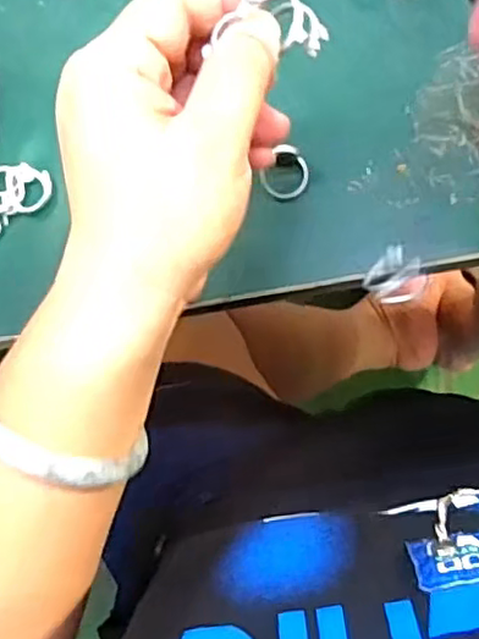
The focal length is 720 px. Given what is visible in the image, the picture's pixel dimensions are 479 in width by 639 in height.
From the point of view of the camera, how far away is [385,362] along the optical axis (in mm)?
826

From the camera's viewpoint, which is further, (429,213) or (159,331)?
(429,213)

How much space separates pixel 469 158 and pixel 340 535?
0.184 meters

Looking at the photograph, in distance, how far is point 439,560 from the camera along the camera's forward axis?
8.10 inches

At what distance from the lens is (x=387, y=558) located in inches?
8.41

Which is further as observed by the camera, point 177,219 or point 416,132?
point 416,132

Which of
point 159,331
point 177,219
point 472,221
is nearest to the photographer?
point 177,219

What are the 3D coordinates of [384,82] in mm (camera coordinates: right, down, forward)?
(67, -109, 340)

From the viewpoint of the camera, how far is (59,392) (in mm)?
236

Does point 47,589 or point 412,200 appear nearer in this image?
point 47,589

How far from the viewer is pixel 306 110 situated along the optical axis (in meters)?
0.343

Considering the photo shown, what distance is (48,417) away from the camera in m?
0.237

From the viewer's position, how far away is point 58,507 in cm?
25.5

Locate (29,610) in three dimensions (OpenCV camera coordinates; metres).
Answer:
(-0.076, 0.105, 0.253)

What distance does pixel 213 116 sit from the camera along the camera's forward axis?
222mm

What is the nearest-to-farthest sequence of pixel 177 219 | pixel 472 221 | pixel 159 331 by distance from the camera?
pixel 177 219 → pixel 159 331 → pixel 472 221

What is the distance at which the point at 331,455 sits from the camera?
0.435m

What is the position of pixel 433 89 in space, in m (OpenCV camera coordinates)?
(0.088, -0.104, 0.334)

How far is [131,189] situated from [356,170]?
144 millimetres

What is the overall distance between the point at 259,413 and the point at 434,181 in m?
0.207

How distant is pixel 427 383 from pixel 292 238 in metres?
0.709

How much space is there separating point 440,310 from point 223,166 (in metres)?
0.716
